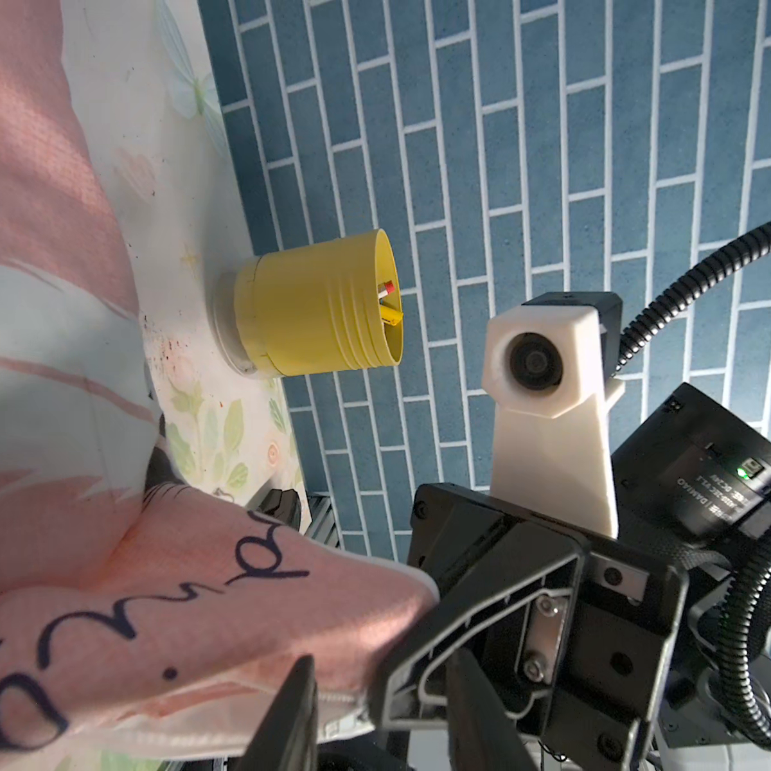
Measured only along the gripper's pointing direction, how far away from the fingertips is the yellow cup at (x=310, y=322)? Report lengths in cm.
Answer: 29.6cm
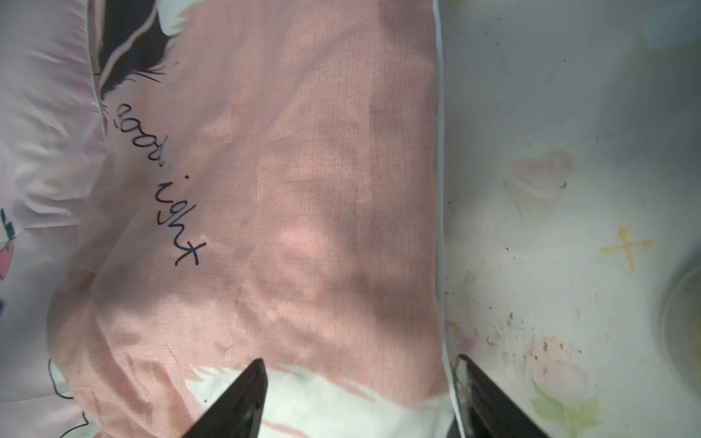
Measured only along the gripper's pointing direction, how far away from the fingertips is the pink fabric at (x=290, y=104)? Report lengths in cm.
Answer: 9.5cm
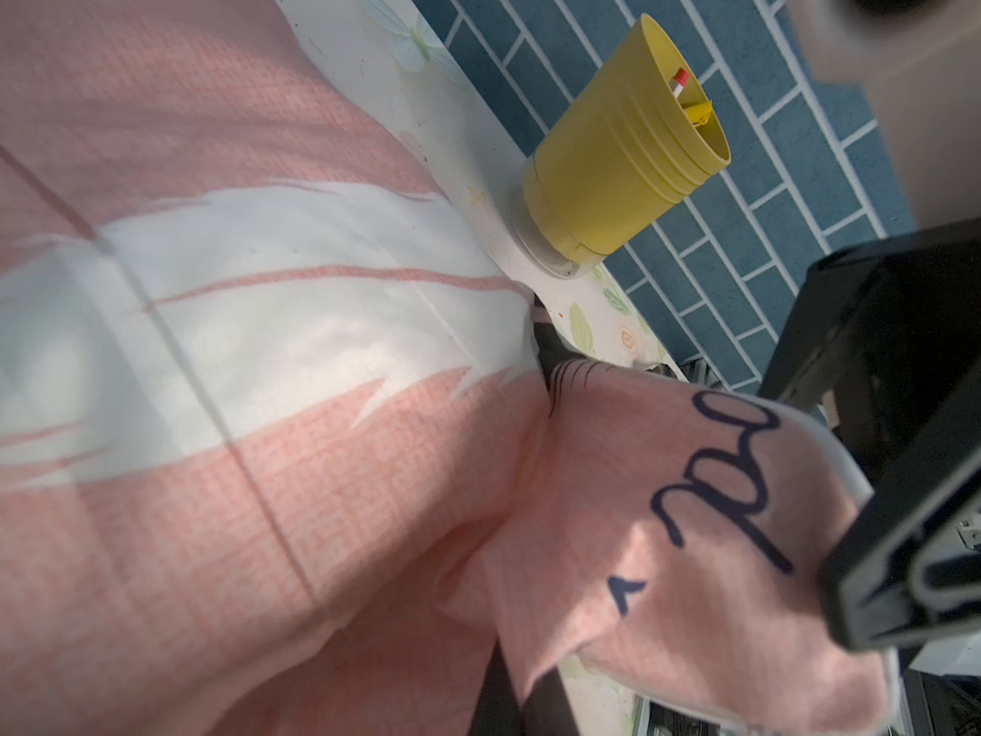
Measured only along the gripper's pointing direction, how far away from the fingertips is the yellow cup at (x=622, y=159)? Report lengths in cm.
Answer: 27.8cm
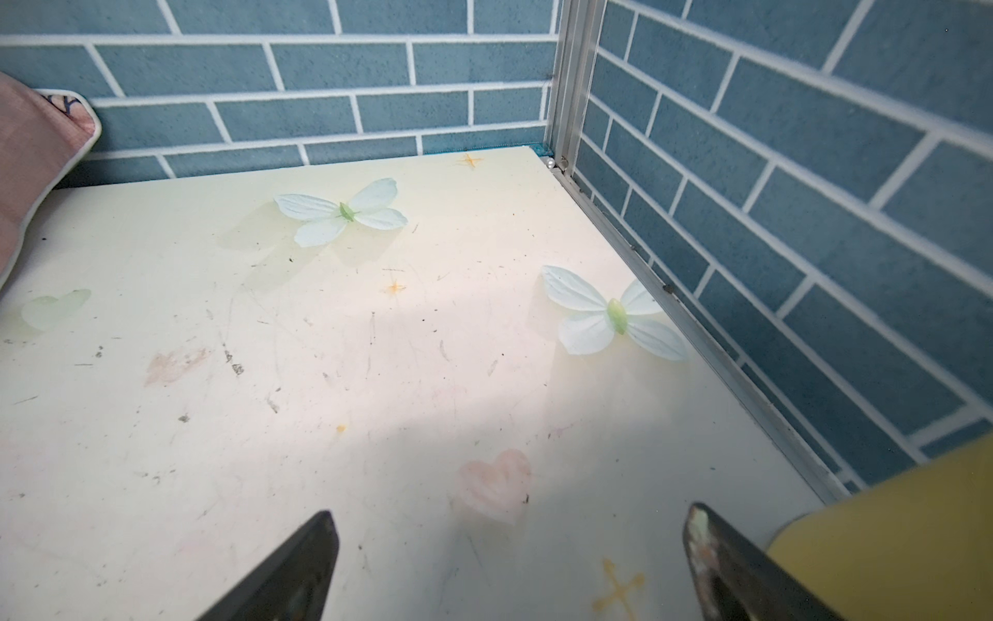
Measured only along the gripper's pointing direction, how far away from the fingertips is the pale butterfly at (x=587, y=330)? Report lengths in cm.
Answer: 15.4cm
